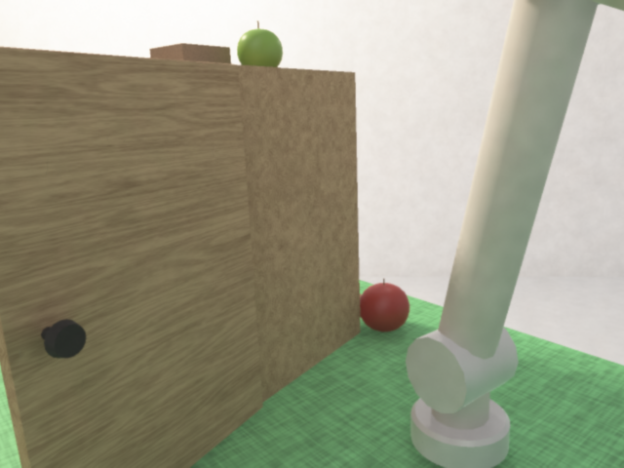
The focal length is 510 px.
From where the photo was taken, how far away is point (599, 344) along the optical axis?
2378mm

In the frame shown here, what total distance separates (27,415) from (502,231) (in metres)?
0.39

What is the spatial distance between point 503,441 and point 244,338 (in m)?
0.29

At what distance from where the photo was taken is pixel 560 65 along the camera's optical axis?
371 millimetres

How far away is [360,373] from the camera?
0.69m

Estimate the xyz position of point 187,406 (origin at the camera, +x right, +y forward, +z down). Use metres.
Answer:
(-0.123, 0.505, 0.170)

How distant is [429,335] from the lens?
496 millimetres

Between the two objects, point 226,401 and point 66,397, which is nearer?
point 66,397

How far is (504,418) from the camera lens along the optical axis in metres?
0.52

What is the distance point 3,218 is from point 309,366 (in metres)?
0.46

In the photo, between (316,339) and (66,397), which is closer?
(66,397)

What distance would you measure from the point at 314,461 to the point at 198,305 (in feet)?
0.65

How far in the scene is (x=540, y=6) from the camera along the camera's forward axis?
361 millimetres

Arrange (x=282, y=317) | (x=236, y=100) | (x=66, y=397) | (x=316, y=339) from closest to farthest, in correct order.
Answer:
(x=66, y=397) < (x=236, y=100) < (x=282, y=317) < (x=316, y=339)

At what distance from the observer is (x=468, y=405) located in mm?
496

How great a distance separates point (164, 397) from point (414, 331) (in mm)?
446

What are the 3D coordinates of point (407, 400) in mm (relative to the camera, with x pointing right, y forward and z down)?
(116, 620, 203)

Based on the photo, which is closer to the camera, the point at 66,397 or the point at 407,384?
the point at 66,397

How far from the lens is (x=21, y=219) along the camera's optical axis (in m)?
0.35

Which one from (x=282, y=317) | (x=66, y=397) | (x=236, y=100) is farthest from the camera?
(x=282, y=317)

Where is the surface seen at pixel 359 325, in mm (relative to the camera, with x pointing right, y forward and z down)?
(75, 805, 144)

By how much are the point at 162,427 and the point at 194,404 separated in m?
0.04

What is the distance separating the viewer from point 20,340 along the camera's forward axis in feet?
1.18
